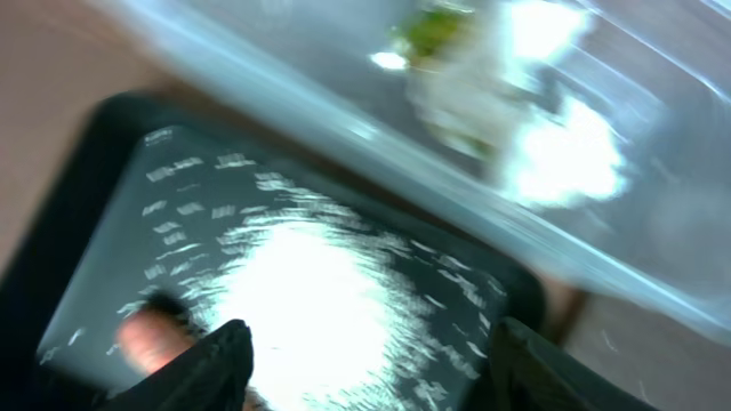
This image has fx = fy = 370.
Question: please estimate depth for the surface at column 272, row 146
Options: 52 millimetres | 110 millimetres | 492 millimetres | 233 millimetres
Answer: 233 millimetres

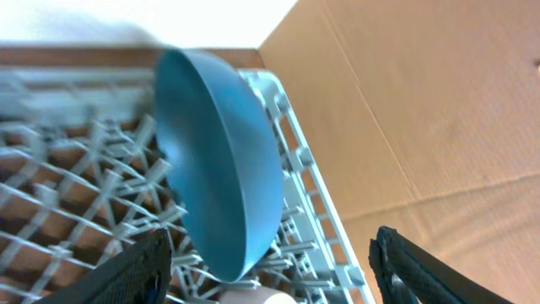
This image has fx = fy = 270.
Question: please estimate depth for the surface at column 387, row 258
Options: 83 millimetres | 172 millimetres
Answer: 83 millimetres

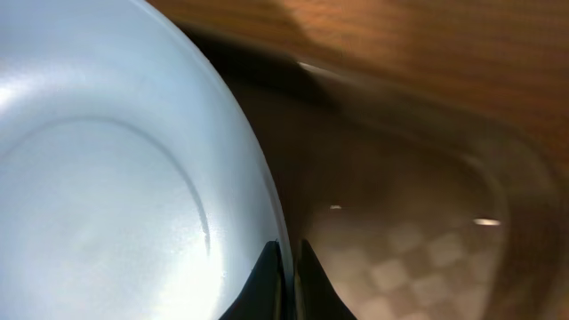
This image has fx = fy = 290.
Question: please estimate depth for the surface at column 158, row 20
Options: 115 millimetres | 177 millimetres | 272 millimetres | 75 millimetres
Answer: 115 millimetres

